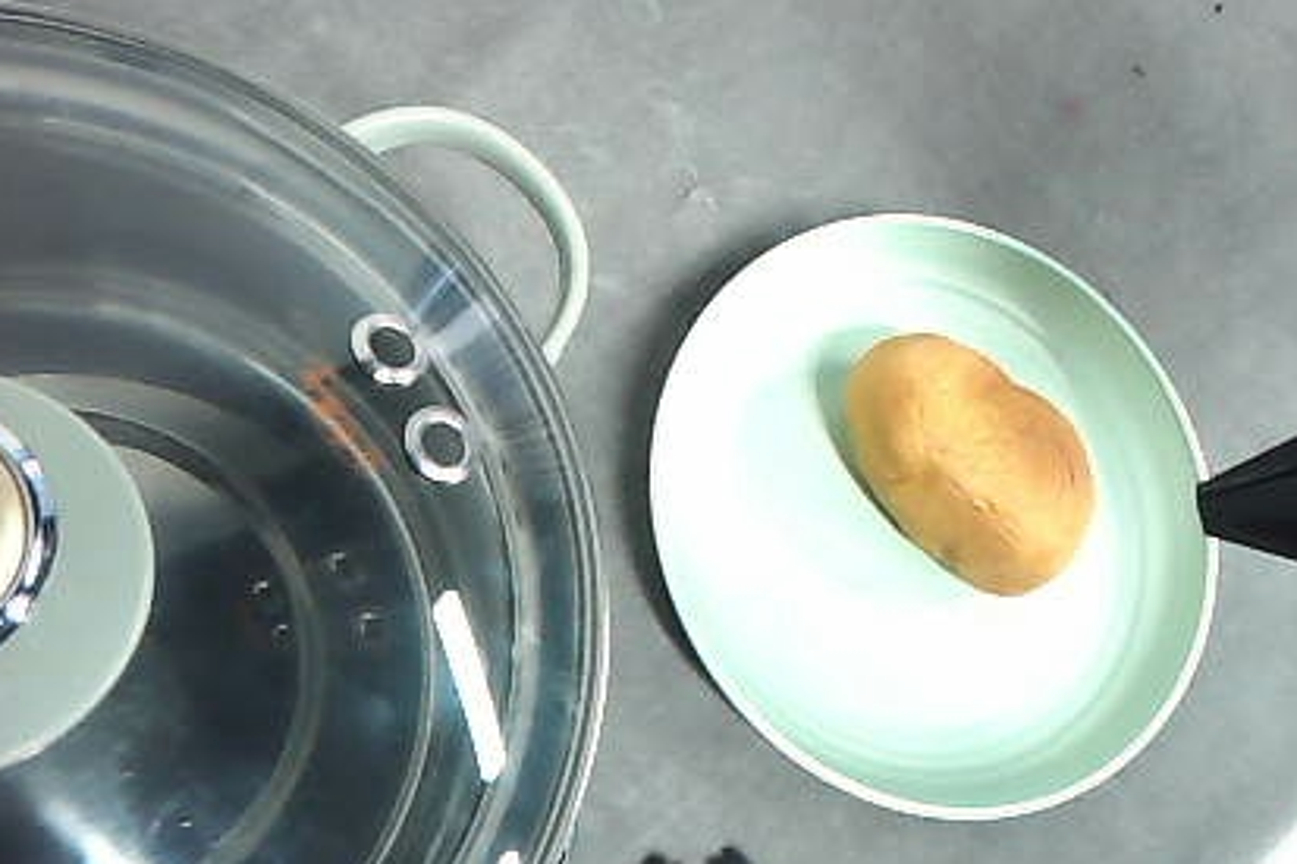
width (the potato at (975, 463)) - 0.060 metres
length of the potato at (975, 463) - 0.092 metres
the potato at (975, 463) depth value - 0.455 metres
